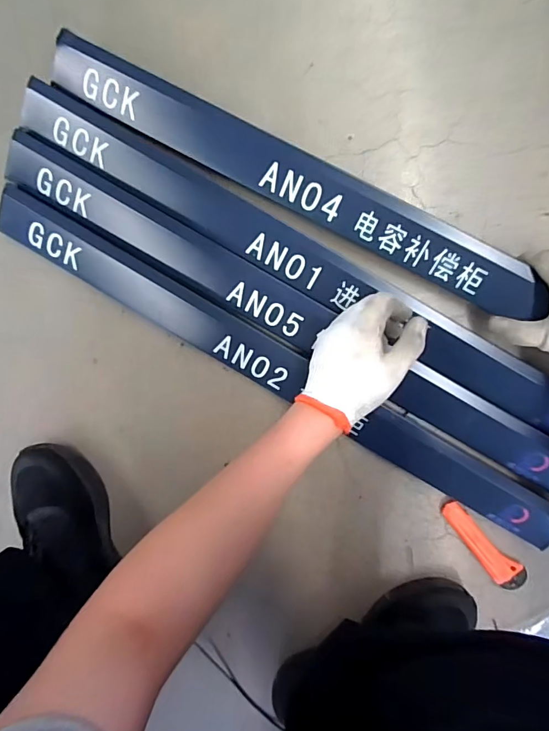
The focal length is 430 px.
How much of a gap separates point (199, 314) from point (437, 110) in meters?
0.369

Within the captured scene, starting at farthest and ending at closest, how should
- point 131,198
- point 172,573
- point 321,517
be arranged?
point 321,517, point 131,198, point 172,573

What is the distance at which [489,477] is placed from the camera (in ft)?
1.760

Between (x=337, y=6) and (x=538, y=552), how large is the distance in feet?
2.349

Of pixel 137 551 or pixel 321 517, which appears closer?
pixel 137 551

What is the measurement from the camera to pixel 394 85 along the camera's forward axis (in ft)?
1.649

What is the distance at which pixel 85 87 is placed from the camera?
50.3 cm

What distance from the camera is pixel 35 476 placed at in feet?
1.764

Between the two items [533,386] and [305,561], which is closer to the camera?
[533,386]

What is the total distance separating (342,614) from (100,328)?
19.86 inches

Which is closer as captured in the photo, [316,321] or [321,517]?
[316,321]

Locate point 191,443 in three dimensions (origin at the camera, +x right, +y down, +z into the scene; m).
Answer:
(-0.109, 0.104, 0.575)

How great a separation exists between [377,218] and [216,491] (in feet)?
1.091

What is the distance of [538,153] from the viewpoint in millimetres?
508

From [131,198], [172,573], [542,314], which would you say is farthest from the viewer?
[131,198]

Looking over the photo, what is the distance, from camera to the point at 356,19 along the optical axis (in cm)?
50.0

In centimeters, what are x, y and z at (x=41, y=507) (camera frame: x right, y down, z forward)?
(-29.0, 17.8, 54.1)

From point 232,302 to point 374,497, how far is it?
0.313 metres

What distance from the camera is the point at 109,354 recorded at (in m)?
0.569

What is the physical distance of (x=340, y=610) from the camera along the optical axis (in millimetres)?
595

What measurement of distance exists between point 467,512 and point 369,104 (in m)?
0.515

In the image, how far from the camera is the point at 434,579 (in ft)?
1.894

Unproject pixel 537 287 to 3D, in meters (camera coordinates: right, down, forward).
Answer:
(0.279, -0.082, 0.460)
